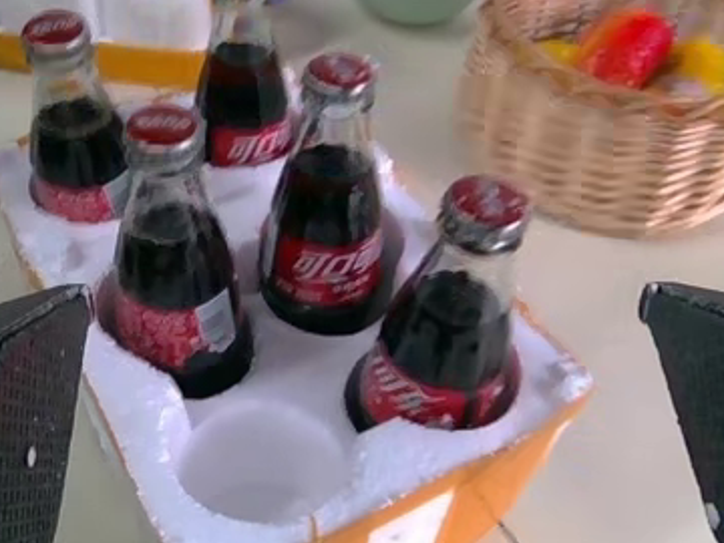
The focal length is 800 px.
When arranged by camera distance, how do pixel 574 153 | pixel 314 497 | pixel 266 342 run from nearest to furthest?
pixel 314 497 → pixel 266 342 → pixel 574 153

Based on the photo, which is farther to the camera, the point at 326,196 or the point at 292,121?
the point at 292,121

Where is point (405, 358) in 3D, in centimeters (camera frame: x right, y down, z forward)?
(1.5, 3.1, 29.1)

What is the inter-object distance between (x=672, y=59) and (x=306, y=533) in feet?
1.439

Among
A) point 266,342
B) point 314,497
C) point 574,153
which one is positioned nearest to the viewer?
point 314,497

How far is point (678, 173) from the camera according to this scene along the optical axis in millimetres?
505

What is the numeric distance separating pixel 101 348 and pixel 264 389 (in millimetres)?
70

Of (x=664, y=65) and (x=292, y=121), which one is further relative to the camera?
(x=664, y=65)

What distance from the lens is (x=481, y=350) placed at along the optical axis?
0.288 meters

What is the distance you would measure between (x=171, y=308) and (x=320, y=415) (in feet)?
0.248

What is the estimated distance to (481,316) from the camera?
0.919 ft

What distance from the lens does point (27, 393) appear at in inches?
3.00

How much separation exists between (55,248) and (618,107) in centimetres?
31.3

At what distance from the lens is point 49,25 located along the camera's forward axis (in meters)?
0.318

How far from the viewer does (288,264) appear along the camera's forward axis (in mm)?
339

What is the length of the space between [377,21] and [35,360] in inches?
26.13

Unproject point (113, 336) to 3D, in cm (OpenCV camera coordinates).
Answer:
(-10.3, 2.7, 32.0)

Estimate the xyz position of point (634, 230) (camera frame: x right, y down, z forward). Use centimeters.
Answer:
(17.0, -2.6, 52.9)

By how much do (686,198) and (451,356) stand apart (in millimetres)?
303

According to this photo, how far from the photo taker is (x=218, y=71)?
380 mm

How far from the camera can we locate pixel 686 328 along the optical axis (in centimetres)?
9.8

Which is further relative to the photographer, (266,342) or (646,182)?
(646,182)

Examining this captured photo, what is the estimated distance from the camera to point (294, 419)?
32.2 centimetres
